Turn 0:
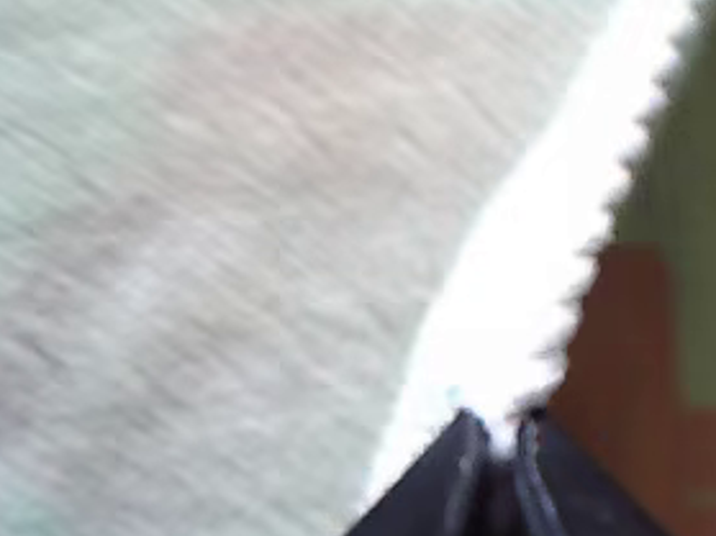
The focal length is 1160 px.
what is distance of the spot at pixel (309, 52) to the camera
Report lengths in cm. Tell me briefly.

22.9 centimeters.

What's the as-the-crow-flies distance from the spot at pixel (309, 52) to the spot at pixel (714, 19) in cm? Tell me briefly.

Around 7.9 centimeters.

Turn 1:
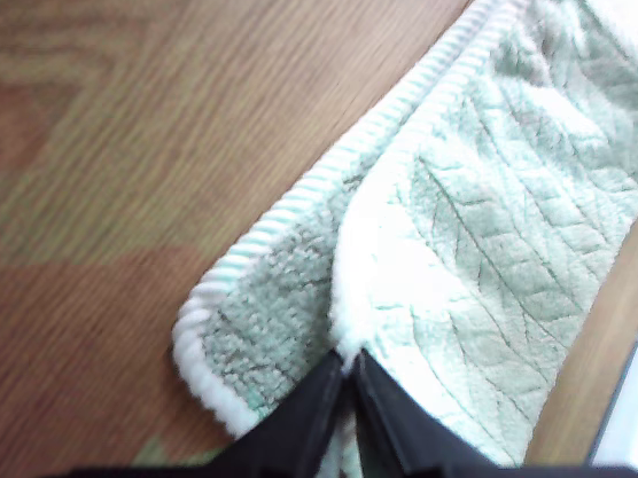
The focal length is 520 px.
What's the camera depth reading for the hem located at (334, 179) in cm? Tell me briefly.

About 19.7 centimeters.

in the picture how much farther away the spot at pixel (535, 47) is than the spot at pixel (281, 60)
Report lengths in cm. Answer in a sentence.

The spot at pixel (535, 47) sits 4.3 centimeters further back.

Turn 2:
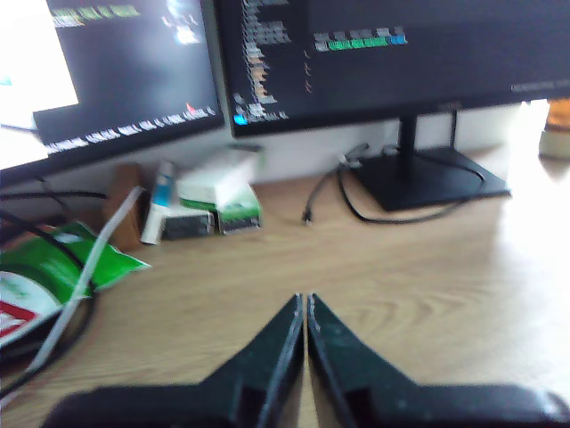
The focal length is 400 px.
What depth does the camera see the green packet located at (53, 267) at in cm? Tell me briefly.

Around 38.9 centimeters.

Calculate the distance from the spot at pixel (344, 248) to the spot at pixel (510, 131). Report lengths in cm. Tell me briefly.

Approximately 44.9 centimeters.

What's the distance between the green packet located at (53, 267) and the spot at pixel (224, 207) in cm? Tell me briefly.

approx 19.0 centimeters

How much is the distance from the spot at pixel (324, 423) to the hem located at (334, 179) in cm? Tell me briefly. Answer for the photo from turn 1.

About 11.7 centimeters apart.

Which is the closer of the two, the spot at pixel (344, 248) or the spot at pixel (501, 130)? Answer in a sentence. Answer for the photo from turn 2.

Pretty sure it's the spot at pixel (344, 248).

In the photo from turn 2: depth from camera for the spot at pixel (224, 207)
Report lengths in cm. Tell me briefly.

Close to 49.4 centimeters.

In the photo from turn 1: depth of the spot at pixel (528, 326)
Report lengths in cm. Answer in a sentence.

The depth is 22.7 centimeters.

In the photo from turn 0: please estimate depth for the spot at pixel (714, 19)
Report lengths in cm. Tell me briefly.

21.2 centimeters, roughly.

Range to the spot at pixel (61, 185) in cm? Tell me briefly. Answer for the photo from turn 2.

57.8 centimeters or so.

